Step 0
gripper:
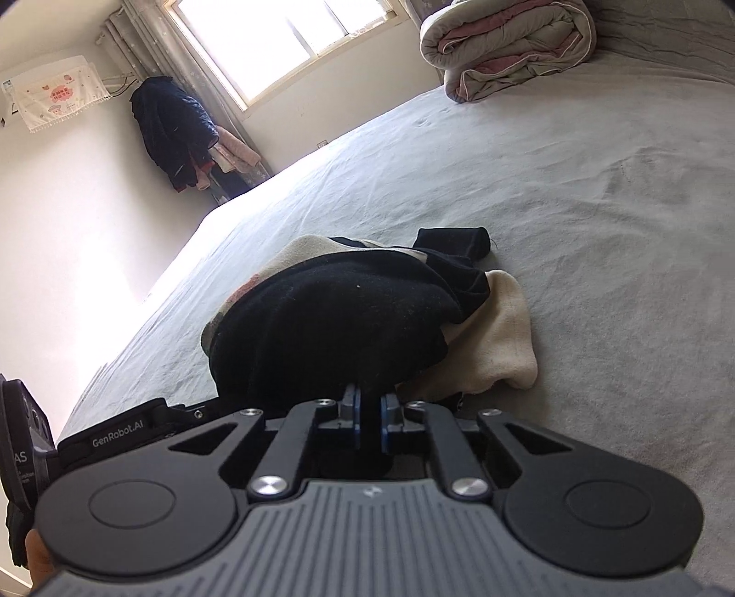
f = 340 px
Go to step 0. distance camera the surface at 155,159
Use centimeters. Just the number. 206.9
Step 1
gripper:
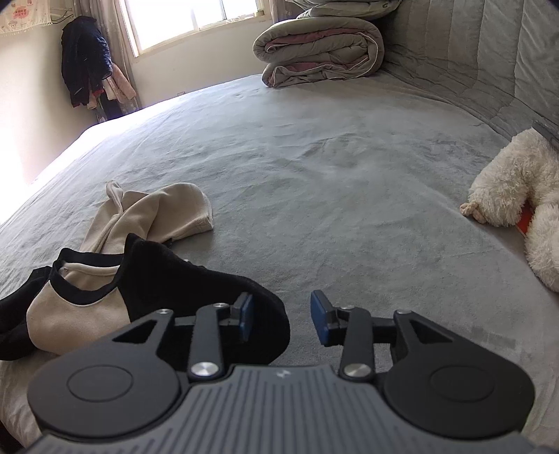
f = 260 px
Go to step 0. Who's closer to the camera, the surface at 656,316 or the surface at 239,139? surface at 656,316
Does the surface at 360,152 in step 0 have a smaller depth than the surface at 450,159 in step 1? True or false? False.
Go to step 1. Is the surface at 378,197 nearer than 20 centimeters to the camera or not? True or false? False.
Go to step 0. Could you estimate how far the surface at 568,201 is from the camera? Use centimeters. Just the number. 30.3
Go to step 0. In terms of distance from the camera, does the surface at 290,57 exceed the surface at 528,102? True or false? True.
